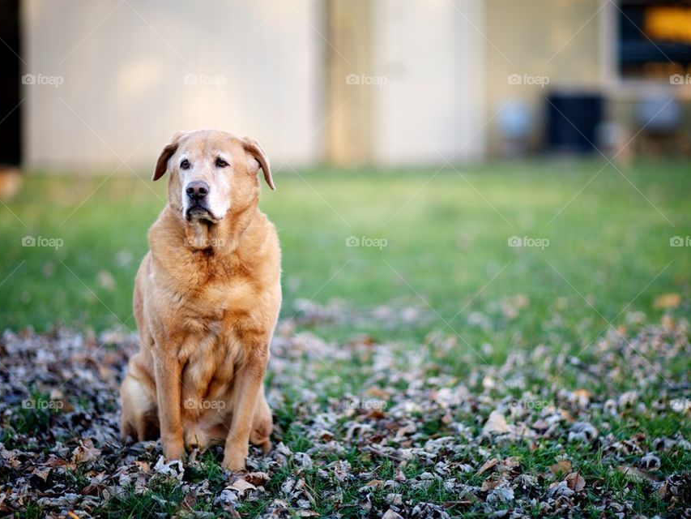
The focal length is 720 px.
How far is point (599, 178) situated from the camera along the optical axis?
1157cm

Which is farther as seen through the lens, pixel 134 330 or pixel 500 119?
pixel 500 119

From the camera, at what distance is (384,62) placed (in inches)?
579

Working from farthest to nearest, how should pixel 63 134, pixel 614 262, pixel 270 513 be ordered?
pixel 63 134 → pixel 614 262 → pixel 270 513

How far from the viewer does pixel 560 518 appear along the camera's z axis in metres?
2.89

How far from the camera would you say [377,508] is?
300cm

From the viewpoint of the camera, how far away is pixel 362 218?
9225 mm

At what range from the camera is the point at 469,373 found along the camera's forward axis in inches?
183

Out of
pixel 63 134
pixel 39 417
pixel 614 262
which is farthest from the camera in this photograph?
pixel 63 134

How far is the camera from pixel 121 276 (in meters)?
6.50

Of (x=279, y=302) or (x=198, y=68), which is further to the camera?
(x=198, y=68)

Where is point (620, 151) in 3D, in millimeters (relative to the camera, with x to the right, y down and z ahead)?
(5507, -2162, 14413)

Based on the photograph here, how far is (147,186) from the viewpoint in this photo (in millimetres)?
10866

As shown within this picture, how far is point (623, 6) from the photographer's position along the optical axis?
53.4 feet

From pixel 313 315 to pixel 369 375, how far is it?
144 cm

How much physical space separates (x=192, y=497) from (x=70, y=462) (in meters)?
0.65

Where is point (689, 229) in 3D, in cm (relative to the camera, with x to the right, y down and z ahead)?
(384, -33, 803)

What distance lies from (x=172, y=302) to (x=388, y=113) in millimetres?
12304

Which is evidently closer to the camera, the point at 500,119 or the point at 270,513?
the point at 270,513

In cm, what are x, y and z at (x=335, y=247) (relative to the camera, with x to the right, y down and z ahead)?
(-11, -13, 811)

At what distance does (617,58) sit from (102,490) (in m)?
16.0

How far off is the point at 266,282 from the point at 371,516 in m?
1.11

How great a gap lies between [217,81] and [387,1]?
3906mm
